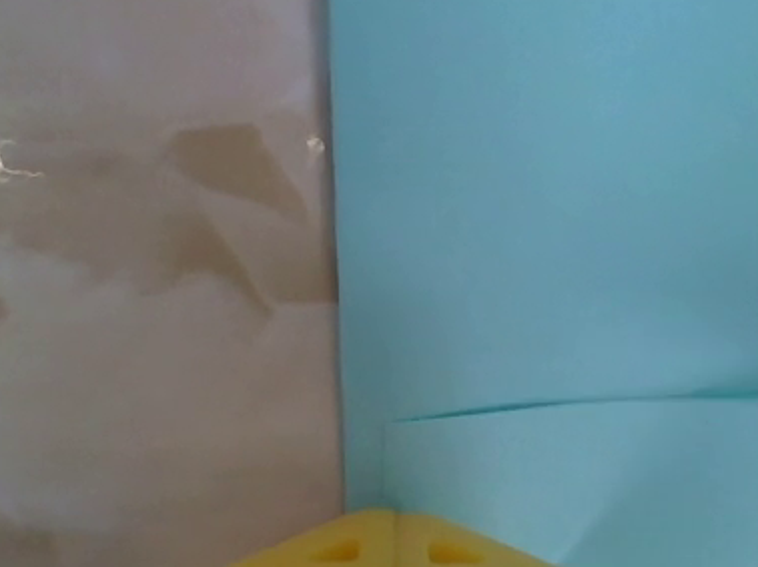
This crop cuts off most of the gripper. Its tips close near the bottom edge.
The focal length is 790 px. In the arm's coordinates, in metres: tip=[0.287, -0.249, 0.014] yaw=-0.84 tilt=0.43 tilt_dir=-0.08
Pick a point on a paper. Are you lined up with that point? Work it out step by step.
Paper: at (644, 141)
Going straight down, the gripper lands at: (391, 545)
Error right in the image ≈ 0.031 m
Error up in the image ≈ 0.049 m
Image right, in the arm's axes = (cos(yaw), sin(yaw)) = (cos(-0.84), sin(-0.84)) = (0.667, -0.745)
Image up, in the arm's axes = (-sin(yaw), cos(yaw)) = (0.745, 0.667)
Move = error right × image right + error up × image up = 0.031 × (0.667, -0.745) + 0.049 × (0.745, 0.667) = (0.057, 0.010) m
Target = tip + move = (0.287, -0.249) + (0.057, 0.010) = (0.344, -0.239) m
Distance to move = √(0.057² + 0.010²) = 0.058 m
Lined up (within 0.02 m)? 0.058 ≥ 0.02, so no
